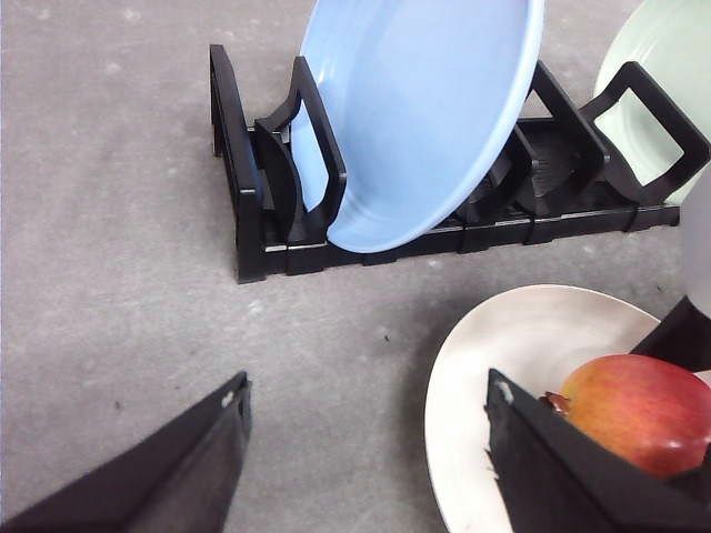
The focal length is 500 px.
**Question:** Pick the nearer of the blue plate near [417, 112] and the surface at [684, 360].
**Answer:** the surface at [684, 360]

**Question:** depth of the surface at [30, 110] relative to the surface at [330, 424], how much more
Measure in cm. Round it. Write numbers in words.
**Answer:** eight centimetres

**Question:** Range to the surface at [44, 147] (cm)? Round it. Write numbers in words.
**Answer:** thirty-three centimetres

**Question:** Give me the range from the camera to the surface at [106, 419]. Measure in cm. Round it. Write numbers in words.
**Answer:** twenty-five centimetres

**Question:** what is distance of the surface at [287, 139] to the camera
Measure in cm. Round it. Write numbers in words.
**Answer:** thirty-five centimetres

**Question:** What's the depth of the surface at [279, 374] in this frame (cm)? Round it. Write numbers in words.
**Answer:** twenty-eight centimetres

